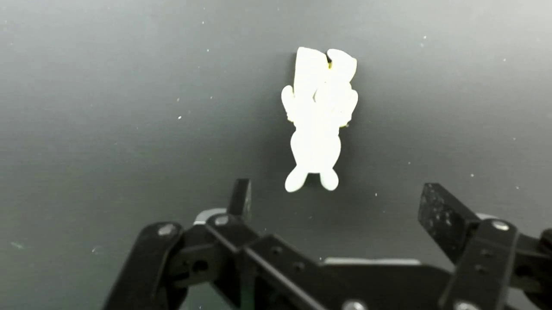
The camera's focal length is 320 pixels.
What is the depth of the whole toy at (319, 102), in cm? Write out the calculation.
Physical span ≈ 9.6 cm
Endpoints: (318, 50), (323, 186)
Span in the image = √((323 − 318)² + (186 − 50)²) = 136 px
Depth = focal length × physical span / span in the image = 320 × 9.6 / 136 = 22.6 cm
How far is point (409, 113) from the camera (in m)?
0.223
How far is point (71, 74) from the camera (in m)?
0.225
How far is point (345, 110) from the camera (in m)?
0.214
